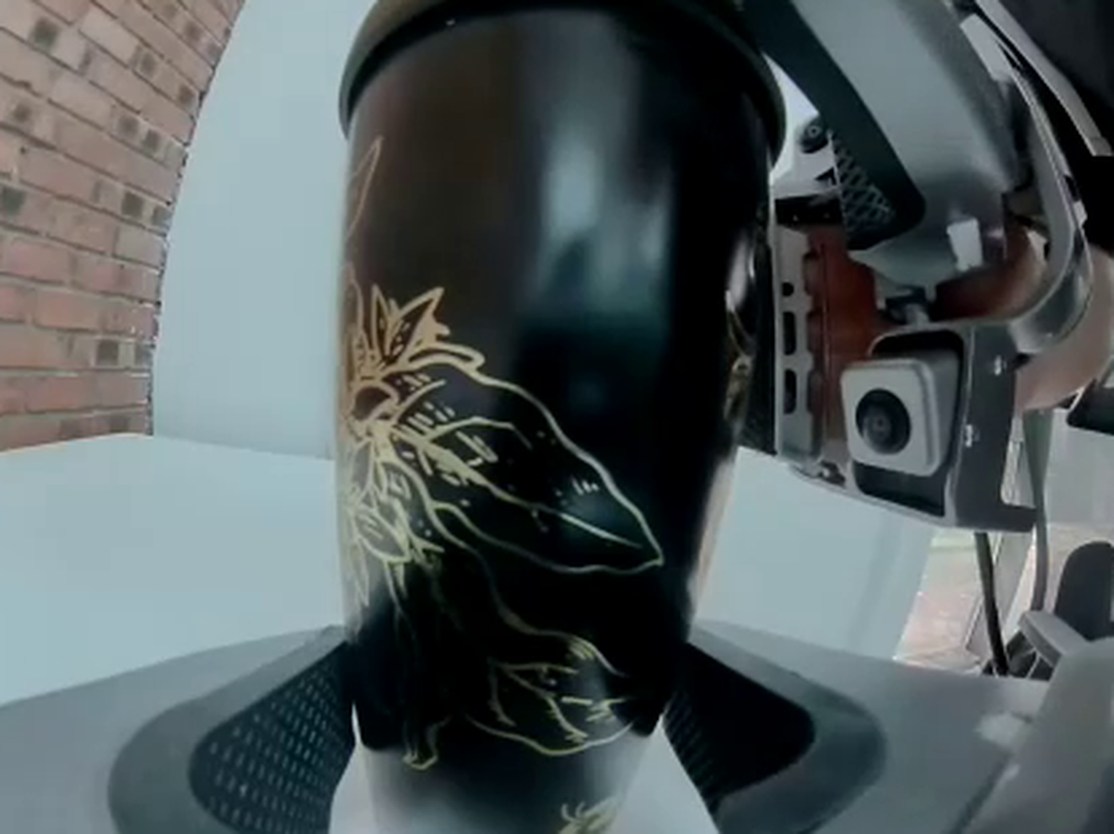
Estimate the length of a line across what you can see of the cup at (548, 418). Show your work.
True size ≈ 7.3 cm
Edge pixels: (337, 415), (735, 422)
Size in the image = √((735 - 337)² + (422 - 415)²) = 398 px
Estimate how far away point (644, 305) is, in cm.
5.7
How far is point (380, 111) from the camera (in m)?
0.061
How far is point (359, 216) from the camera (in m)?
0.066
